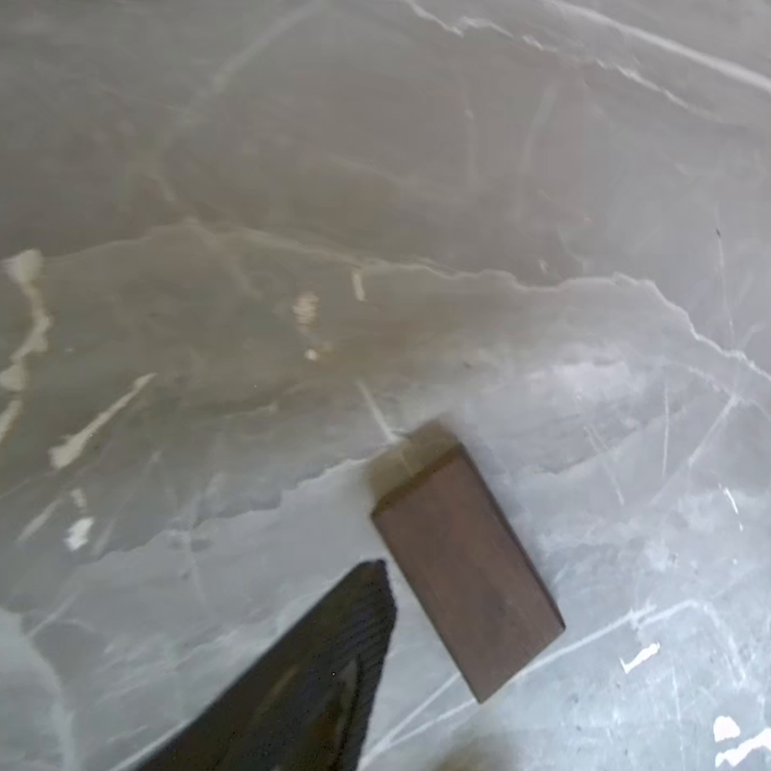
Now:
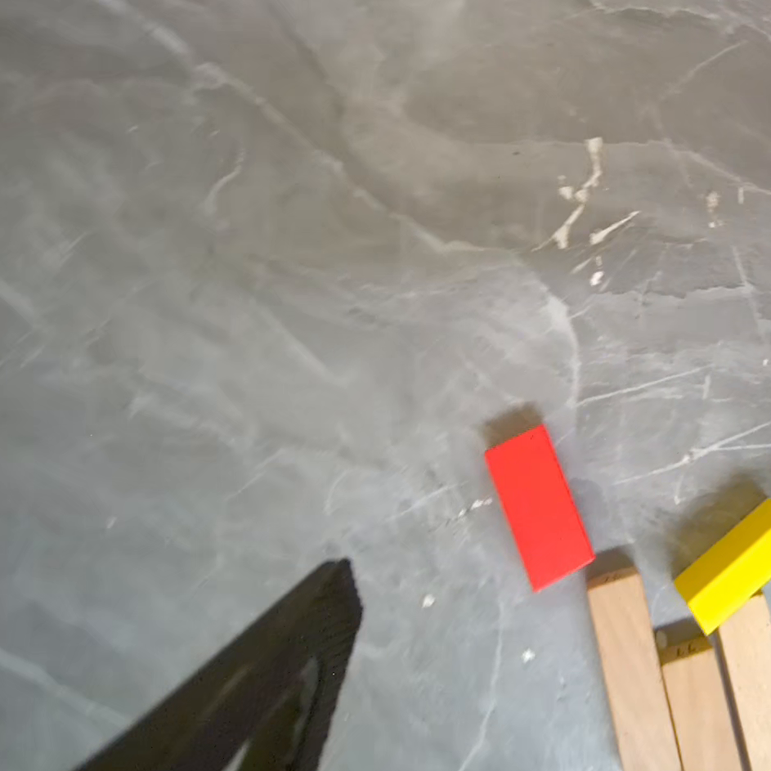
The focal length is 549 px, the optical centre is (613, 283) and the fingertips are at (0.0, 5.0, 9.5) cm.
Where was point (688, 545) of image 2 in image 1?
out of view
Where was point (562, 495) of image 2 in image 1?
out of view
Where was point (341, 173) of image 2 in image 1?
out of view
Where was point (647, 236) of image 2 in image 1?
[179, 416]
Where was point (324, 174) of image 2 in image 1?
out of view
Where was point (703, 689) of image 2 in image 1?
out of view
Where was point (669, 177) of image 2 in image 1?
[207, 290]
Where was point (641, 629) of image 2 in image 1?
out of view
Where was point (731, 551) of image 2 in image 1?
out of view
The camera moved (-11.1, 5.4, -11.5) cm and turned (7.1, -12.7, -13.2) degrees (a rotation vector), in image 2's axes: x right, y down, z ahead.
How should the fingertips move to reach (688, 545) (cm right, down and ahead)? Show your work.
Match in image 1: out of view, so can't triangulate
Estimated depth ≈ 26.1 cm
Right of the camera ≈ 3.6 cm
Down from the camera ≈ 11.7 cm
Offset = (right, down, depth) − fingertips = (3.6, 11.7, 26.1) − (0.0, 5.0, 9.5) = (3.6, 6.7, 16.6) cm
Is that point where the fingertips would close? no
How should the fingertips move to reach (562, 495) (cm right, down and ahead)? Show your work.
Match in image 1: out of view, so can't triangulate
Estimated depth ≈ 24.5 cm
Right of the camera ≈ -2.3 cm
Down from the camera ≈ 8.9 cm
Offset = (right, down, depth) − fingertips = (-2.3, 8.9, 24.5) − (0.0, 5.0, 9.5) = (-2.3, 3.9, 15.0) cm
Is that point where the fingertips would close? no
